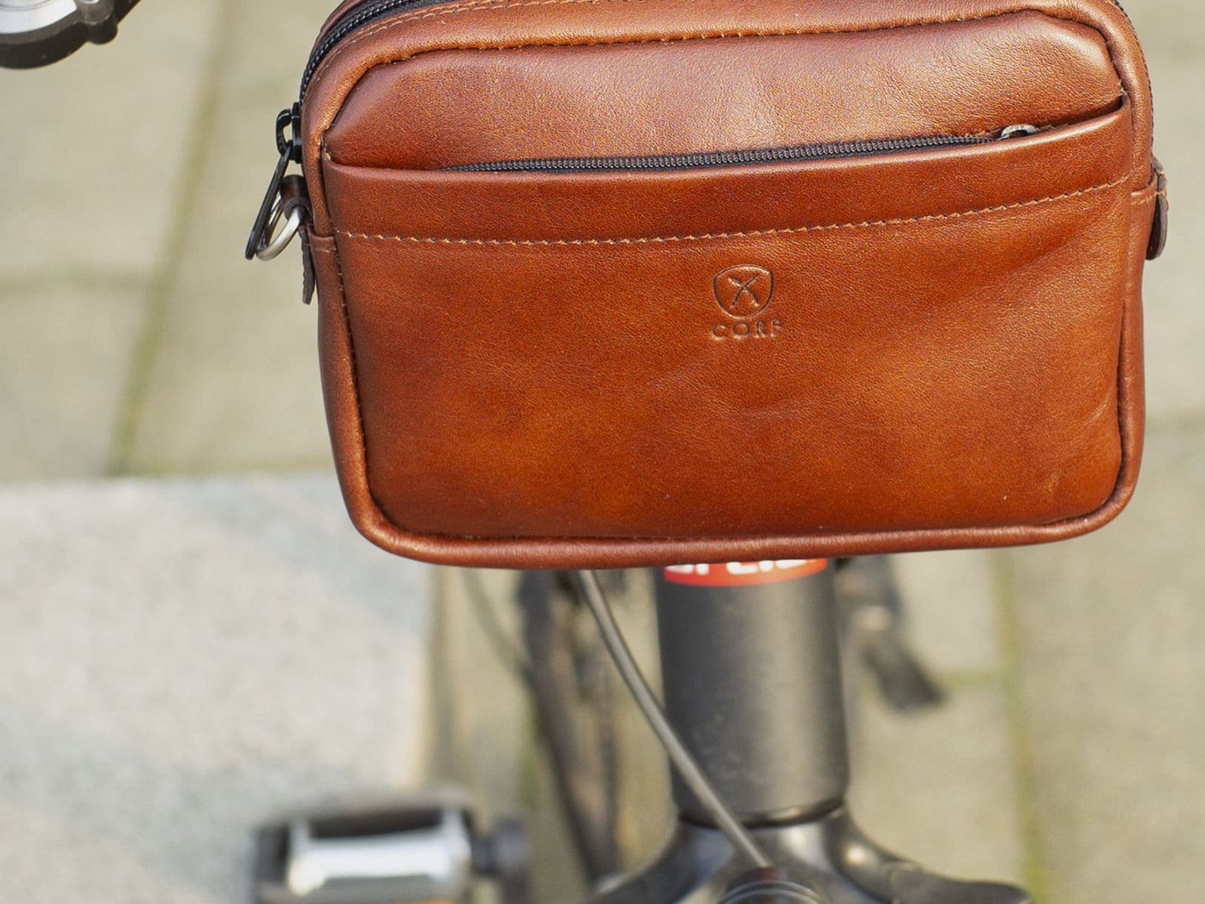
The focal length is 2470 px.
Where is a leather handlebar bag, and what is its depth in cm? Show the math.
Pixel: (732, 234)
Edge pixels: (309, 252), (1161, 216)
Size in pixels = √((1161 − 309)² + (252 − 216)²) = 853 px
Physical size ≈ 20.5 cm
Depth = focal length × physical size / size in pixels = 2470 × 20.5 / 853 = 59.4 cm
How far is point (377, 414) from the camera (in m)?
0.62
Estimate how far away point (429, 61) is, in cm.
57.3
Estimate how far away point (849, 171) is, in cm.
57.8
